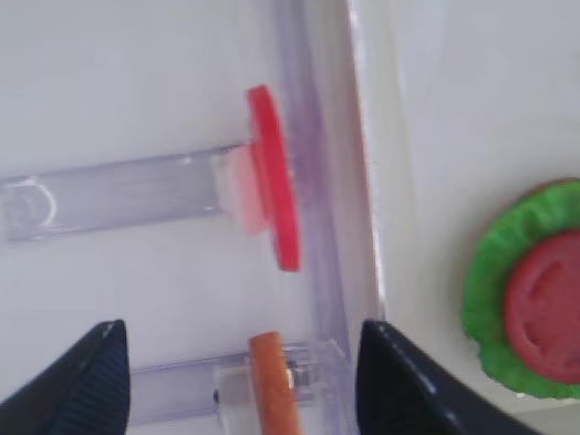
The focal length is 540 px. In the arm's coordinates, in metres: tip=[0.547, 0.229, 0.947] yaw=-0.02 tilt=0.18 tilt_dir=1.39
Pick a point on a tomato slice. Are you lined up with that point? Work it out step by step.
Tomato slice: at (549, 290)
Going straight down, the gripper lands at: (229, 207)
Gap right in the picture ≈ 0.159 m
Gap up in the picture ≈ -0.039 m
Picture right, in the arm's axes = (cos(yaw), sin(yaw)) = (cos(-0.02), sin(-0.02)) = (1.000, -0.020)
Picture up, in the arm's axes = (-sin(yaw), cos(yaw)) = (0.020, 1.000)
Move = gap right * picture right + gap up * picture up = 0.159 * (1.000, -0.020) + (-0.039) * (0.020, 1.000) = (0.158, -0.042) m
New position = tip + move = (0.547, 0.229) + (0.158, -0.042) = (0.705, 0.187) m
Length of the move = sqrt(0.158^2 + (-0.042)^2) = 0.163 m
Lined up (within 0.02 m)? 0.163 >= 0.02, so no
